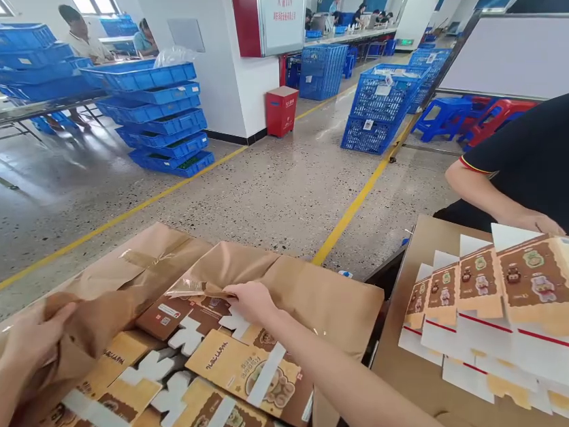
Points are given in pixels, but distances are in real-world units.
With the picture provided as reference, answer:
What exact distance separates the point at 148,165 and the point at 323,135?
1922 millimetres

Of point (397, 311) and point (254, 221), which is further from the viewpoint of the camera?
point (254, 221)

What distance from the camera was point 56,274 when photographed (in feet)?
4.267

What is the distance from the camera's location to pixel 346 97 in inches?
153.27

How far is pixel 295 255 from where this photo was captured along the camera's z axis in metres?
1.297

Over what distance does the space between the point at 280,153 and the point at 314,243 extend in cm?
139.5

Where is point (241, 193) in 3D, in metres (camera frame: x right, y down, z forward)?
(-0.354, -0.208, 1.723)

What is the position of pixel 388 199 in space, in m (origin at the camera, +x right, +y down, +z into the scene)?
(0.870, -0.149, 1.787)

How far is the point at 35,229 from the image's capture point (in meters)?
1.582

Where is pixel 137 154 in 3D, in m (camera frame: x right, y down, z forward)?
(-1.250, -0.653, 1.807)

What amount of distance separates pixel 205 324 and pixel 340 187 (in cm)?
170.2

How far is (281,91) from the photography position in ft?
6.703

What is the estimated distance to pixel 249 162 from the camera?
2063 millimetres

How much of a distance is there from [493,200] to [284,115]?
6.906ft

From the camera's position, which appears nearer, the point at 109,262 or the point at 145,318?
the point at 145,318

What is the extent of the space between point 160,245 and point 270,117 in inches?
83.72

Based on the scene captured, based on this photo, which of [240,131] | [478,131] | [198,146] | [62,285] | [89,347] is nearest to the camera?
[89,347]

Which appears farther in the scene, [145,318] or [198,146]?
[198,146]

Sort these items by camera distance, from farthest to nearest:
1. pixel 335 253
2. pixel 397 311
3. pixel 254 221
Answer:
pixel 254 221 → pixel 335 253 → pixel 397 311

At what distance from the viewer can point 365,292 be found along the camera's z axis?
0.407m

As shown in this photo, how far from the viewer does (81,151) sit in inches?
96.48

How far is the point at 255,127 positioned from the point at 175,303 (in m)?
2.285

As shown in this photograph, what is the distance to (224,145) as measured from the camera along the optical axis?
6.980 ft
